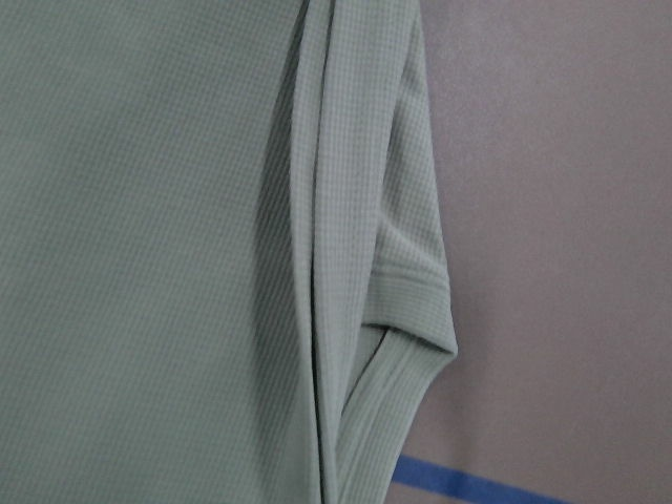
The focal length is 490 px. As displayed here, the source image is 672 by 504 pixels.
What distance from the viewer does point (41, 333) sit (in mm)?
152

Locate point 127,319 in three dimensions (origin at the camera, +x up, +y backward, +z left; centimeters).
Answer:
(-2.2, -15.7, 6.8)

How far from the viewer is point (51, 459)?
0.149 meters

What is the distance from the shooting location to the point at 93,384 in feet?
0.502

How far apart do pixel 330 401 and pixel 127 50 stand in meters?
0.138

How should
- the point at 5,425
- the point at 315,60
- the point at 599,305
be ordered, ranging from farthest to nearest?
the point at 599,305, the point at 315,60, the point at 5,425

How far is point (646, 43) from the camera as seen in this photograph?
212 millimetres

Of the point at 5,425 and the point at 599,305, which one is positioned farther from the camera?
the point at 599,305

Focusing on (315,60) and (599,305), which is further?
(599,305)

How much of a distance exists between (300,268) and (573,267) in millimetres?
112

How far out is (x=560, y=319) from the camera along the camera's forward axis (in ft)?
0.632

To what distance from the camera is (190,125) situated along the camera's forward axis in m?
0.168

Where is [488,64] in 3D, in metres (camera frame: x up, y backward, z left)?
(0.075, -0.196, -0.061)

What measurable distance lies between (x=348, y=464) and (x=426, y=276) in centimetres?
7.2

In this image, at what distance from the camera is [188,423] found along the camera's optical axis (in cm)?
15.8

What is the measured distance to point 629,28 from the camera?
21.1cm

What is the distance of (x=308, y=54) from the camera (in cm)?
17.5

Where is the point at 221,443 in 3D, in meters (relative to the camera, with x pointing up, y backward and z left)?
(-0.064, -0.160, 0.038)

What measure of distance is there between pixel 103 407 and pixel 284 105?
11.8cm

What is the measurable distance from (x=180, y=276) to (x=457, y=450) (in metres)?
0.118

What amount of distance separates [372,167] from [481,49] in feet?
0.236

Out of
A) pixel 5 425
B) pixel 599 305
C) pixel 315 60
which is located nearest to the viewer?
pixel 5 425

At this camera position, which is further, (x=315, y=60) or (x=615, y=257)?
(x=615, y=257)
